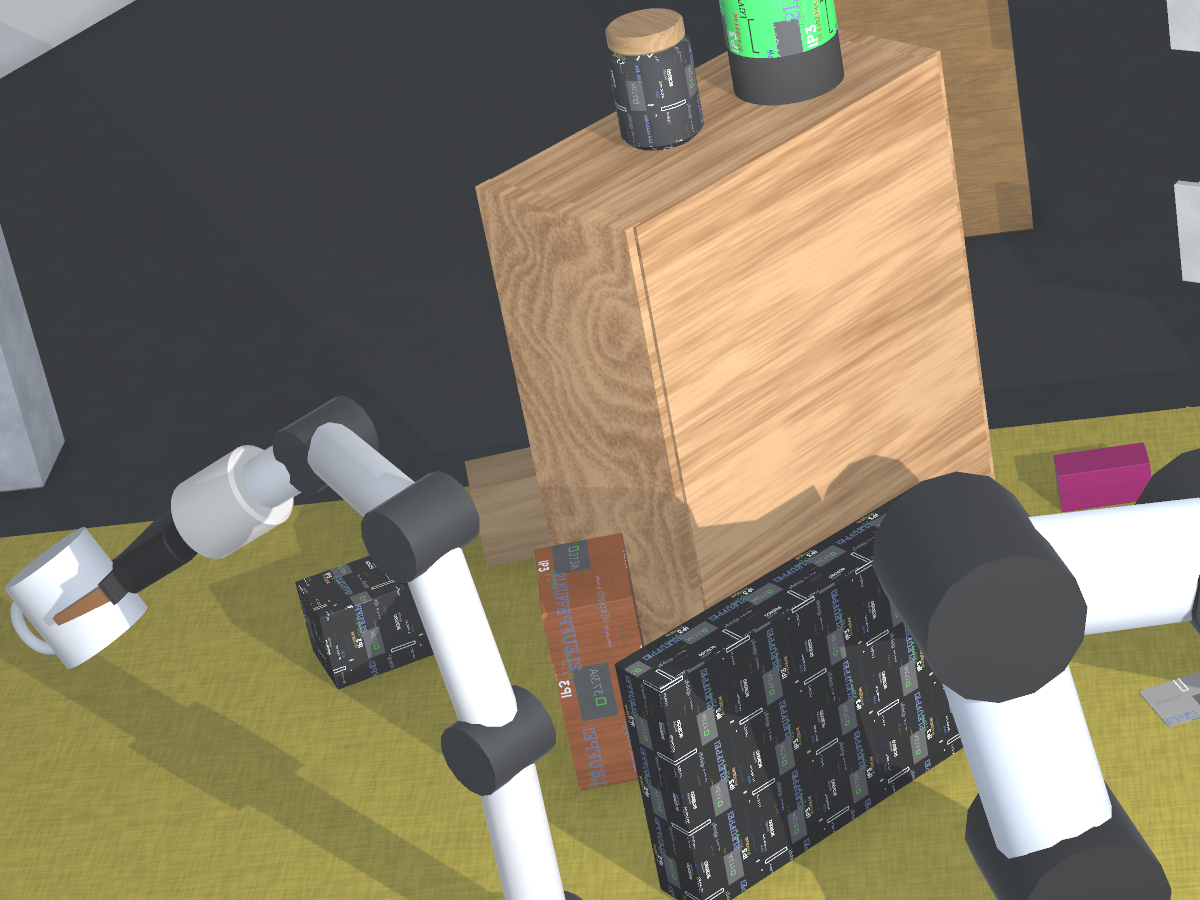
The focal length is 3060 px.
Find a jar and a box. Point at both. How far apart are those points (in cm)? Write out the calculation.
Jar: at (653, 79), depth ≈ 231.0 cm
Box: at (361, 622), depth ≈ 252.2 cm
Difference in the image plane ≈ 48.4 cm
Depth difference = 252.2 − 231.0 = 21.2 cm
Straight-line distance = √(difference in the image plane² + depth difference²) = √(48.4² + 21.2²) = 52.8 cm
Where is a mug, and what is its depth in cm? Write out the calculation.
Pixel: (62, 589)
Opposite edges: (35, 560), (103, 647)
Apparent size = √((103 − 35)² + (647 − 560)²) = 110 px
True size ≈ 8.8 cm
Distance = focal length × true size ÷ apparent size = 3060 × 8.8 ÷ 110 = 244.8 cm
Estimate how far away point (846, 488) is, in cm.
247.0
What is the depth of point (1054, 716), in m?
1.91
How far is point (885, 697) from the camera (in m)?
2.24
